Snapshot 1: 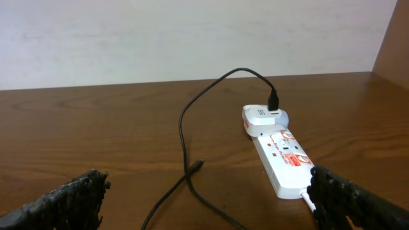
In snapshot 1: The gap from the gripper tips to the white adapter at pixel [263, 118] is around 26 centimeters.
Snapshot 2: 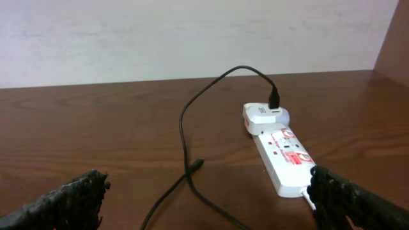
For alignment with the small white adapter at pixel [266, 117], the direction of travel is right.
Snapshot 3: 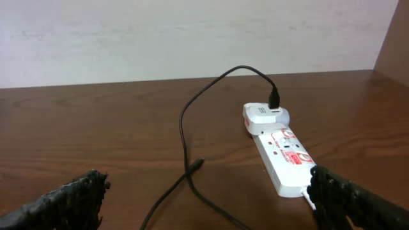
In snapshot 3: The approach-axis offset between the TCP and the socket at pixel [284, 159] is 17 centimeters.
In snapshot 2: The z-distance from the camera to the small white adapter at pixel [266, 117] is 33 centimeters.
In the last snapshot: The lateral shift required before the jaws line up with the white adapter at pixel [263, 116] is 10 centimeters to the right.
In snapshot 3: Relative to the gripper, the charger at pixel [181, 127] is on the left.
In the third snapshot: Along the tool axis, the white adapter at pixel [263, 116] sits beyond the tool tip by 23 centimeters.
